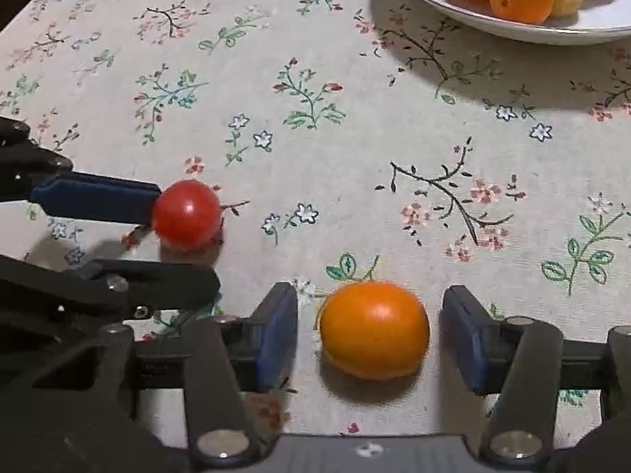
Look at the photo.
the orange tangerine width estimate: 3.1 centimeters
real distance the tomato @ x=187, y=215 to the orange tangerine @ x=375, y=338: 9.0 centimeters
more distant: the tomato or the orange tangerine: The tomato
